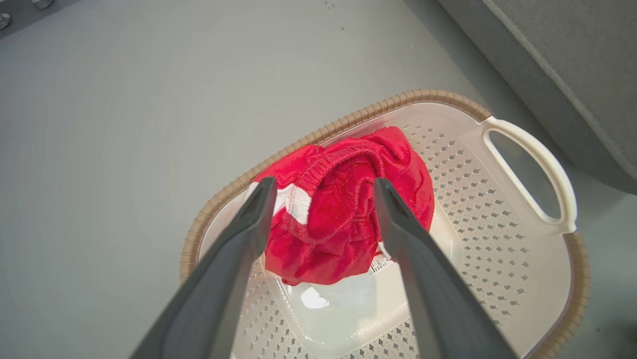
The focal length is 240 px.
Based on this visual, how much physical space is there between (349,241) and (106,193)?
0.374m

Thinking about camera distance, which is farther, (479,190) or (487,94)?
(487,94)

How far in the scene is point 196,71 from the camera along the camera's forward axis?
404mm

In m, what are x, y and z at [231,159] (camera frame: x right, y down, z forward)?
(-0.133, -0.018, 0.370)

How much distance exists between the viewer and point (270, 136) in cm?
37.9

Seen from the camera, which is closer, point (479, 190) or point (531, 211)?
point (531, 211)

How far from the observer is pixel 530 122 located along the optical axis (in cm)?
38.4

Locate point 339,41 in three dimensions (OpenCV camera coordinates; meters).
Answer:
(0.035, -0.224, 0.420)

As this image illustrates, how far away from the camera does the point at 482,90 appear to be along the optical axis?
0.399 meters

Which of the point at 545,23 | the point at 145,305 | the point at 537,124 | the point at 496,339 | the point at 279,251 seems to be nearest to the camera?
the point at 496,339

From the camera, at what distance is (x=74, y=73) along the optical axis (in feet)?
1.322

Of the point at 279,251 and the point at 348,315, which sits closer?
the point at 279,251

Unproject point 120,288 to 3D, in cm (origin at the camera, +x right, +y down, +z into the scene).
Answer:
(-27.8, 16.5, 32.7)

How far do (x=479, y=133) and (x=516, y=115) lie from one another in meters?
0.236

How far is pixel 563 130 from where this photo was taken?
0.312 meters

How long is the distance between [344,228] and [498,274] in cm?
19.4

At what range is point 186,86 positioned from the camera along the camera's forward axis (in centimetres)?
39.8

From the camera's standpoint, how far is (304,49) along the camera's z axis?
415 mm

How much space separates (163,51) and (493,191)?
0.532 metres

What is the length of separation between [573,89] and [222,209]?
0.396 m

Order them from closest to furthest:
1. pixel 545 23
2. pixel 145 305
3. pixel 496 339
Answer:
1. pixel 496 339
2. pixel 545 23
3. pixel 145 305

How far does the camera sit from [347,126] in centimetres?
22.1

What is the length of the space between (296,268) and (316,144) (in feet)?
0.369
